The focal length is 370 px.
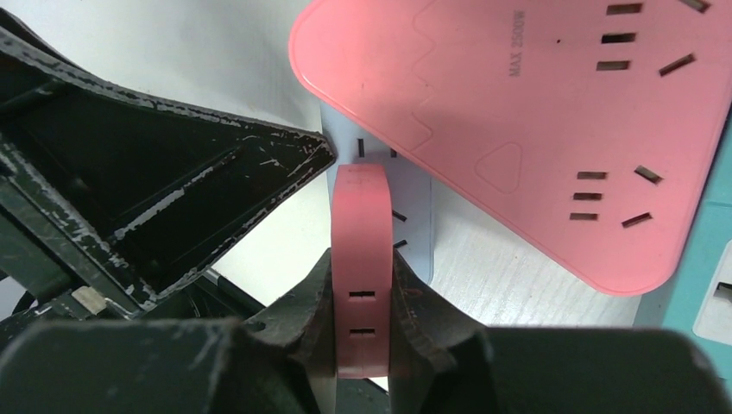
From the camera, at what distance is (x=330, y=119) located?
14.4 cm

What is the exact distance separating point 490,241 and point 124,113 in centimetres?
14.5

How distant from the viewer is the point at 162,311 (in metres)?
0.298

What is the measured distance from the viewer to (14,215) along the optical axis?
9.0 cm

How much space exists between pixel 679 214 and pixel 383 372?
0.305 ft

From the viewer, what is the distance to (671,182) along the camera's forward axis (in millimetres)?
95

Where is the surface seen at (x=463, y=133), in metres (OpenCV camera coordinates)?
(0.026, -0.020, 0.101)

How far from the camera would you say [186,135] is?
0.115 m

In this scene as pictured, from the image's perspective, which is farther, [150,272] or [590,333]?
[150,272]

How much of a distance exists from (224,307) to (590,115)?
0.927 ft

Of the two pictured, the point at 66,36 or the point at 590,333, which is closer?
the point at 590,333

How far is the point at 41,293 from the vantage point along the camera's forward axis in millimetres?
97

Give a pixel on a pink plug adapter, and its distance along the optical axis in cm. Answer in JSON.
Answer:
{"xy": [361, 241], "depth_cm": 10.2}

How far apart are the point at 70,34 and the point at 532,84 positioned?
350 mm

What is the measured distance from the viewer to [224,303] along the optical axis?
0.964 ft

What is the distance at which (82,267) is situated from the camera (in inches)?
3.83

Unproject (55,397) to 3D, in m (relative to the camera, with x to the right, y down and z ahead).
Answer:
(-0.026, 0.016, 0.031)
